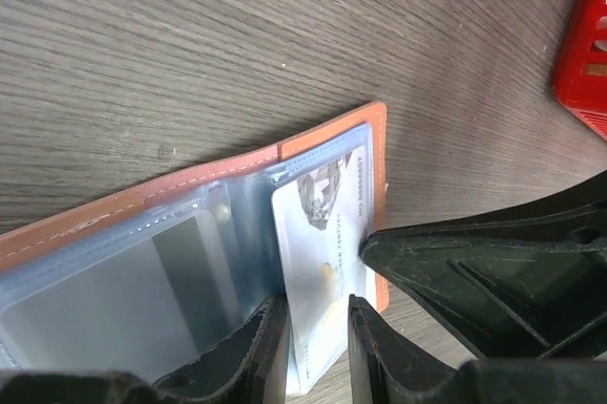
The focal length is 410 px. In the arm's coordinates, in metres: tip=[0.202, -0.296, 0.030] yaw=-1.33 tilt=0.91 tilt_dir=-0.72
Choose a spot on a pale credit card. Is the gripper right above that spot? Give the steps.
Pale credit card: pixel (321, 209)
Spot straight below the gripper: (310, 301)
Error right in the picture ≈ 0.006 m
Error up in the picture ≈ 0.033 m
Picture right, in the arm's axes = (cos(yaw), sin(yaw)) = (cos(-1.33), sin(-1.33)) = (0.238, -0.971)
Picture up, in the arm's axes = (-sin(yaw), cos(yaw)) = (0.971, 0.238)
Move = error right × picture right + error up × picture up = 0.006 × (0.238, -0.971) + 0.033 × (0.971, 0.238) = (0.033, 0.002) m
Target = tip + move = (0.202, -0.296) + (0.033, 0.002) = (0.235, -0.294) m
Length of the move = √(0.033² + 0.002²) = 0.033 m
Lined up (within 0.02 m)? 0.033 ≥ 0.02, so no
